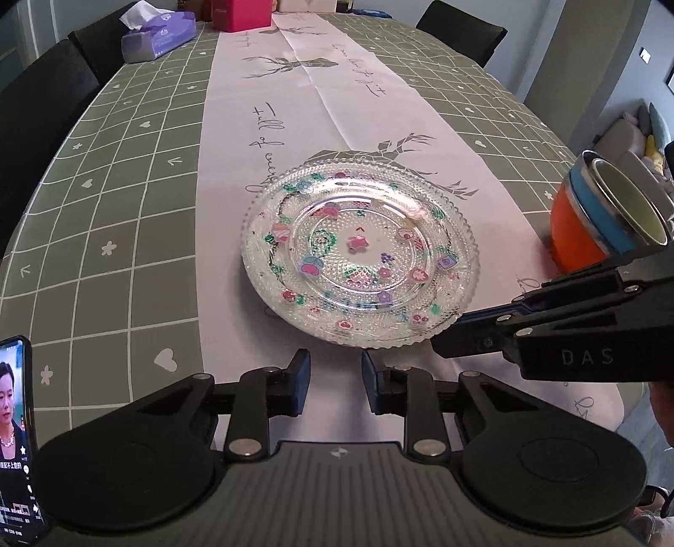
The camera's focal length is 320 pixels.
Figure out the depth difference between point (x=569, y=136) and the closer point (x=100, y=369)
[millimetres] Number only.
=> 1664
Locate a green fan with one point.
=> Can't see any green fan.
Which object has the greater depth, point (x=278, y=301) or the desk @ (x=105, y=201)?
=> desk @ (x=105, y=201)
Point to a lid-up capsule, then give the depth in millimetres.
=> Not found.
Distance of point (x=514, y=54) from the lens? [millimetres] Number only.
=> 1053
